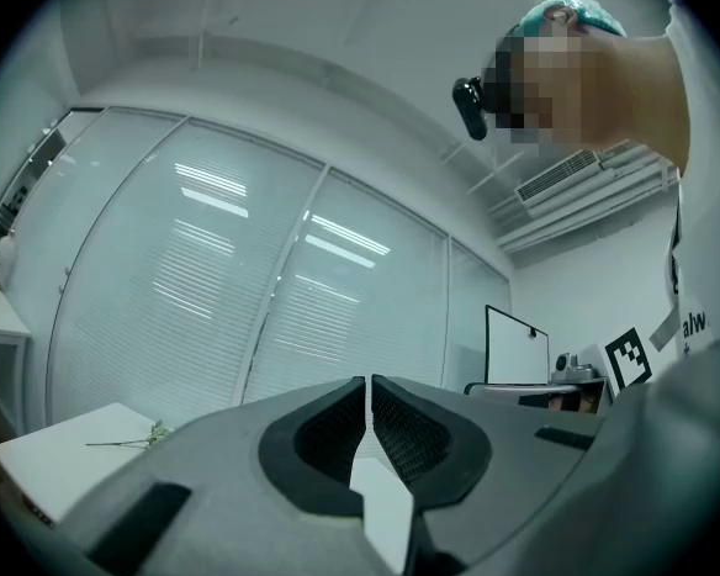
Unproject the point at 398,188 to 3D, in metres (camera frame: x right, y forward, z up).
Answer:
(0.296, 1.295, 0.760)

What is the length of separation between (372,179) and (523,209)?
6.417 ft

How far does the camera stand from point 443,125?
133.1 cm

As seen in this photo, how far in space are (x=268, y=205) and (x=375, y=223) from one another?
2.104 feet

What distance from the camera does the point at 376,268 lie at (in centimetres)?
105.9

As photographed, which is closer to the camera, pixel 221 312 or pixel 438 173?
pixel 221 312

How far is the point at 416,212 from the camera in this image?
51.43 inches

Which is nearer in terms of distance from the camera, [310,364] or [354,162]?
[310,364]

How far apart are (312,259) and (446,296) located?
37.52 inches

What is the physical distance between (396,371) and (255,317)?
0.752m

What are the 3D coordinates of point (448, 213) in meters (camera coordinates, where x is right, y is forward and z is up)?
(0.790, 1.508, 0.661)

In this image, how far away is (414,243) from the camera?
1253 mm

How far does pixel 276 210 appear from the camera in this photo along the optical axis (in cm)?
87.5

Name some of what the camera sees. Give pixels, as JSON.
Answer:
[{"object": "table", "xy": [53, 461]}]

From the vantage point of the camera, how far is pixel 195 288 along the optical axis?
2.078 ft

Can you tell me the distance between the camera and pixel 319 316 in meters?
0.854

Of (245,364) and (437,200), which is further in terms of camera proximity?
(437,200)

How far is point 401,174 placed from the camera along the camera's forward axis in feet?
4.451
